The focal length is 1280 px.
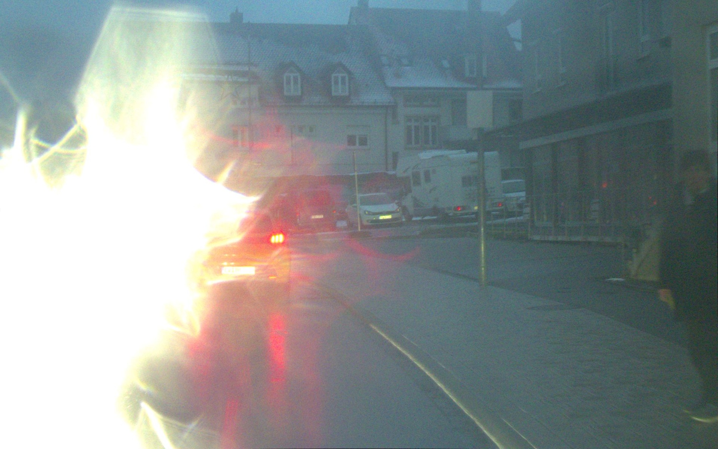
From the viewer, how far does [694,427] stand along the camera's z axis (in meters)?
8.22

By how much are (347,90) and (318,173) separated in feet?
17.1

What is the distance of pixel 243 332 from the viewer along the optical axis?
19192mm

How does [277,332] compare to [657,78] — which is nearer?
[277,332]

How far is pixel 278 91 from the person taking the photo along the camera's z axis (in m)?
74.4

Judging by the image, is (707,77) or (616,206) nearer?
(707,77)

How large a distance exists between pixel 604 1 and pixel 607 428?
1089 inches

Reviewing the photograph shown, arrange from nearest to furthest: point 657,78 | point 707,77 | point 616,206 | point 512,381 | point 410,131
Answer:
point 512,381
point 707,77
point 657,78
point 616,206
point 410,131

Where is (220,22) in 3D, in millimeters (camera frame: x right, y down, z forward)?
(-8275, -11920, 78006)

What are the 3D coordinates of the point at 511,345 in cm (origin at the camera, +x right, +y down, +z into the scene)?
(157, 126, 1300)

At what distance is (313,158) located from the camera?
74668 mm

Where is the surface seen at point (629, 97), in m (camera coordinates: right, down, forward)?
(7.00, -3.13, 32.81)

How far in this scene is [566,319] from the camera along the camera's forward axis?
49.1 feet

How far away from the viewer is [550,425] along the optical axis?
8439mm

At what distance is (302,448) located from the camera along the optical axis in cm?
802

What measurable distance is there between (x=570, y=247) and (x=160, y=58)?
154ft

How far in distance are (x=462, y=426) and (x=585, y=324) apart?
598cm

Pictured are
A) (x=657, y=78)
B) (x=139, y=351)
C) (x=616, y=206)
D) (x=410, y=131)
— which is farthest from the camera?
(x=410, y=131)

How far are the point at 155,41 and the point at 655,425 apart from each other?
6998cm

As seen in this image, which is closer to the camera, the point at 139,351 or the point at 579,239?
the point at 139,351

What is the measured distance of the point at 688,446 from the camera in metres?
7.67

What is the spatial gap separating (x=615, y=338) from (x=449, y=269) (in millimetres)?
12428

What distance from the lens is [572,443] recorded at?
782 centimetres
